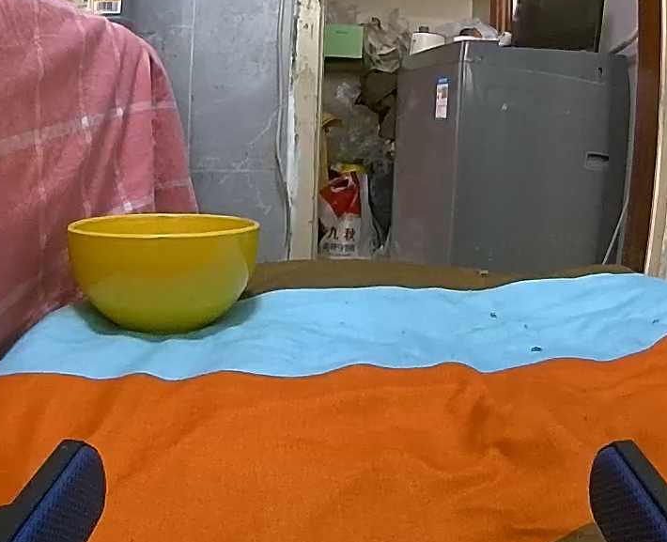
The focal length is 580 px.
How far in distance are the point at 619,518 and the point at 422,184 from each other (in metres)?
1.456

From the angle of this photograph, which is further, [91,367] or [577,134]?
[577,134]

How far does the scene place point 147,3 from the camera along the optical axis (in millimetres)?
807

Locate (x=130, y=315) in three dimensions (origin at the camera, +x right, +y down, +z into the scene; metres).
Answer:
(-0.131, 0.028, 0.354)

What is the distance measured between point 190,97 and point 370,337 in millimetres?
627

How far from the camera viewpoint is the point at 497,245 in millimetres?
1349

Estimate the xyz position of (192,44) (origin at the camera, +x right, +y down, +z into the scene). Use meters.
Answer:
(-0.221, -0.353, 0.832)

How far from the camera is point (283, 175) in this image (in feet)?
2.955

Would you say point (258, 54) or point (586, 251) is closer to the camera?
point (258, 54)

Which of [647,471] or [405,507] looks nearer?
[647,471]

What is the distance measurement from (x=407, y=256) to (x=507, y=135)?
1.646 feet

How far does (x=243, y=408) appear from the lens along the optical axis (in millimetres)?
256

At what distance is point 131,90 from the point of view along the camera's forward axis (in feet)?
1.946

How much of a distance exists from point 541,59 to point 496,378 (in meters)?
1.174

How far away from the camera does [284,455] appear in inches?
8.86

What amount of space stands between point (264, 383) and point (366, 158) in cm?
169.6

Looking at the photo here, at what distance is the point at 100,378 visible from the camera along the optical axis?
11.13 inches

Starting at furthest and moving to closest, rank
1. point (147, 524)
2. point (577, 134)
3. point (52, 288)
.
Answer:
point (577, 134) > point (52, 288) > point (147, 524)

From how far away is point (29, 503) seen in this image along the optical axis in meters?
0.085

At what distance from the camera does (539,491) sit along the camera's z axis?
0.202m

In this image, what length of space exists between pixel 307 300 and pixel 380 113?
149.0cm

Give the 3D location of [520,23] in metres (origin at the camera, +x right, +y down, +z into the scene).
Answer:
(0.598, -0.795, 1.661)

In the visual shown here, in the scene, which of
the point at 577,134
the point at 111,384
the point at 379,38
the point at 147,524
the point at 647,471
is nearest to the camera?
the point at 647,471
